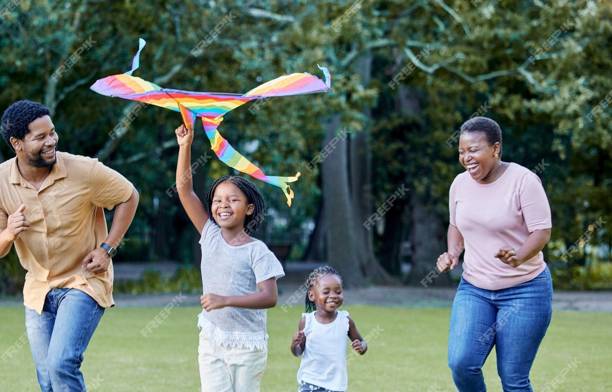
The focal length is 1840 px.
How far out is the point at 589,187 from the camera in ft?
155

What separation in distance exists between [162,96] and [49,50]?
24.4 metres

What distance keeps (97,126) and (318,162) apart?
542cm

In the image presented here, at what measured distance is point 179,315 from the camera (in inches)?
1232

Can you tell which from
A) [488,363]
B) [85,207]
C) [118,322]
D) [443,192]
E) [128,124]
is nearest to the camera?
[85,207]

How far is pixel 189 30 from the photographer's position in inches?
1342

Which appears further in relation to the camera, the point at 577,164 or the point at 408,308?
the point at 577,164

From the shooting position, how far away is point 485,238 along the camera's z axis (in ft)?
35.9

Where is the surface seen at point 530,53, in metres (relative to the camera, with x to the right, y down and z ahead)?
(4.81, -3.05, 39.72)

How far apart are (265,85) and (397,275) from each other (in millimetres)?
46150

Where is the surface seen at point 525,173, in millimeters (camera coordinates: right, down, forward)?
(1277, -130, 10740)

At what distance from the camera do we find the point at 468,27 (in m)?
38.2

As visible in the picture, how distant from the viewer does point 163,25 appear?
1386 inches

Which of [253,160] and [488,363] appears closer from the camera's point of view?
[488,363]

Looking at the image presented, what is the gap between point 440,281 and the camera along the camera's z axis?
48.2 meters

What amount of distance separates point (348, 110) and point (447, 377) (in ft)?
58.9

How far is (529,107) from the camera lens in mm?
38847

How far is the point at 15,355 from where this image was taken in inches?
811

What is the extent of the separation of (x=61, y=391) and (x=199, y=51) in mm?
23366

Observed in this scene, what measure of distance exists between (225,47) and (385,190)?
16.5 meters

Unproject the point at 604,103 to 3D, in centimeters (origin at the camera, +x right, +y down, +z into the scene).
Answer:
(600, -186, 3720)

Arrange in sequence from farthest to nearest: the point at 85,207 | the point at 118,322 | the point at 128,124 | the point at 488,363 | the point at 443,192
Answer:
the point at 443,192 → the point at 128,124 → the point at 118,322 → the point at 488,363 → the point at 85,207

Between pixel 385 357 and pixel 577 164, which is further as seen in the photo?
pixel 577 164
